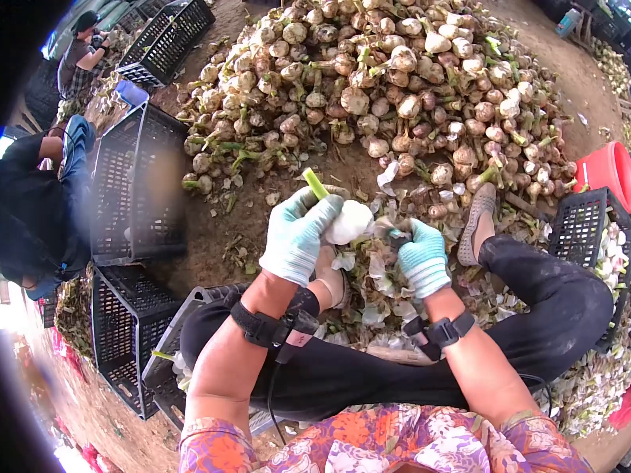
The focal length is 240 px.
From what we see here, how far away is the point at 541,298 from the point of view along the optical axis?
10.81 inches

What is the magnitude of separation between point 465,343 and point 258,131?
0.62 meters

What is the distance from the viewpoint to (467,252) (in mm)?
502

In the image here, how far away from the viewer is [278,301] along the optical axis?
10.04 inches

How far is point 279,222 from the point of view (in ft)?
0.82

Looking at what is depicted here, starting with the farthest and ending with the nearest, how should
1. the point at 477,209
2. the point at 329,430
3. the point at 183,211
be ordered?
the point at 183,211
the point at 477,209
the point at 329,430

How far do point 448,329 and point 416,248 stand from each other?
112 millimetres

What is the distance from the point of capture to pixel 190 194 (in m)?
0.69

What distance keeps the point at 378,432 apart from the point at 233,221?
605 millimetres

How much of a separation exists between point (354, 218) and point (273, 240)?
89 millimetres

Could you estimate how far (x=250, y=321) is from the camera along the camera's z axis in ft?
0.78

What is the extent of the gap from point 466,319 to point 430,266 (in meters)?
0.08

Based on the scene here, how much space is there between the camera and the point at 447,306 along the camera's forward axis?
0.839 feet

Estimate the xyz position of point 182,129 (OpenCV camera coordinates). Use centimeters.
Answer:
(-44.5, -33.9, 64.9)

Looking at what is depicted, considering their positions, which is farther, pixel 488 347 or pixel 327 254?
pixel 327 254

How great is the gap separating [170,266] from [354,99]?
705 millimetres

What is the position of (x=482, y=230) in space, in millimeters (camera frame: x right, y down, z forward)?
(392, -18, 479)

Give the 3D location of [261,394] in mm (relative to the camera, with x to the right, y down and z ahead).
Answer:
(-86, 216, 282)

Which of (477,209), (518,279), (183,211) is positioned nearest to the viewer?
(518,279)

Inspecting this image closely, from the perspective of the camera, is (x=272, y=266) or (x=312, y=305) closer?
(x=272, y=266)

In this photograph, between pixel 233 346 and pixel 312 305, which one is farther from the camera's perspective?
pixel 312 305

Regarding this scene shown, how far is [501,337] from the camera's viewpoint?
264mm

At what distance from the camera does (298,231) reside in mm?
236
